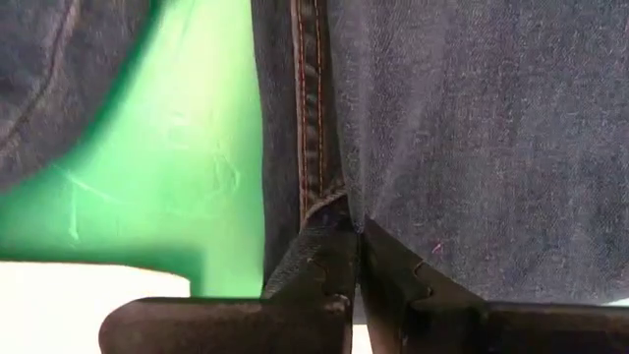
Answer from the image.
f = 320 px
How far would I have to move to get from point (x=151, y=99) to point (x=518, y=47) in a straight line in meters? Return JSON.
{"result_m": 0.159}
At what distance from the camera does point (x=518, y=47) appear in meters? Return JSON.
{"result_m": 0.143}
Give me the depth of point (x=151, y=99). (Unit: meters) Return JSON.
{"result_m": 0.122}
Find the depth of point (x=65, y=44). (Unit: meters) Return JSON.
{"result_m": 0.103}
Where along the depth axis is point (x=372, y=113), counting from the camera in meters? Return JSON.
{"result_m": 0.133}
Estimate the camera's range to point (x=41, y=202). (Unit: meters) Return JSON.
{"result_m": 0.123}
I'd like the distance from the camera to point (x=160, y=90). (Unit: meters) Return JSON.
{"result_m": 0.122}
